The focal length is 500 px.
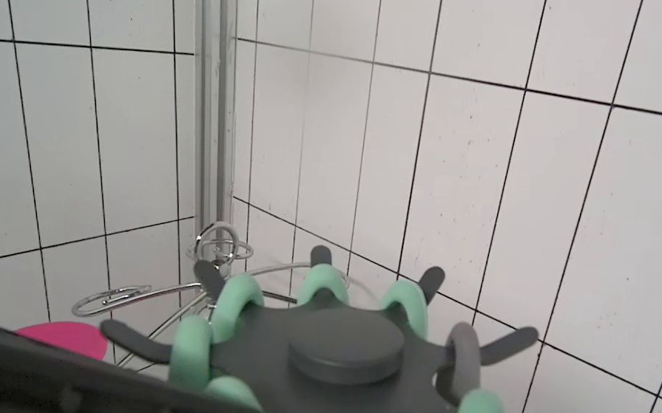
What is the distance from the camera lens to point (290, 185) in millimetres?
516

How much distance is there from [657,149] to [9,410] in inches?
12.75

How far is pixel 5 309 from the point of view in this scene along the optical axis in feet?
1.571

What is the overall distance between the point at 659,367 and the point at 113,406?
1.093 ft

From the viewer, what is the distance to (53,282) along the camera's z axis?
504 millimetres

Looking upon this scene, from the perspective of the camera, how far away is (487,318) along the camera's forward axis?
0.376 meters

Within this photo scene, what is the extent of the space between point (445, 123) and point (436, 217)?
0.069 meters

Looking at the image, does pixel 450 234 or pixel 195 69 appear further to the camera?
pixel 195 69

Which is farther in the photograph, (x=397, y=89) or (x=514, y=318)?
(x=397, y=89)

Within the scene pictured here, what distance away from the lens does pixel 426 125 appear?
39.4 centimetres

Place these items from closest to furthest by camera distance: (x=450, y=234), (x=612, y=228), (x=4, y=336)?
(x=4, y=336)
(x=612, y=228)
(x=450, y=234)

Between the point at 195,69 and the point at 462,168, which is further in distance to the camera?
the point at 195,69

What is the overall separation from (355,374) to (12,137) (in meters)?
0.451

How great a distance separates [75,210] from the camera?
50.3 cm

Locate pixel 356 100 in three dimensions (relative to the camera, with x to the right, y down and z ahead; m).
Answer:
(0.023, -0.083, 0.439)

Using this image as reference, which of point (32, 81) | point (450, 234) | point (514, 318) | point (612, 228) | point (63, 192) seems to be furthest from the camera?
point (63, 192)

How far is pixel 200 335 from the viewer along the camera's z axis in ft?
0.390

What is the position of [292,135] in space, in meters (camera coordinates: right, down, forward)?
(-0.036, -0.062, 0.502)

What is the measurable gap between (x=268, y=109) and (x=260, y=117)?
0.044 feet

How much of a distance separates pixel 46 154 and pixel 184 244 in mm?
173

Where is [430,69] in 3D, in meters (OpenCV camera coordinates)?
(0.077, -0.095, 0.385)

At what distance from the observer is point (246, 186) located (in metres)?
0.566

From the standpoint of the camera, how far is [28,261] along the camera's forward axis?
483mm
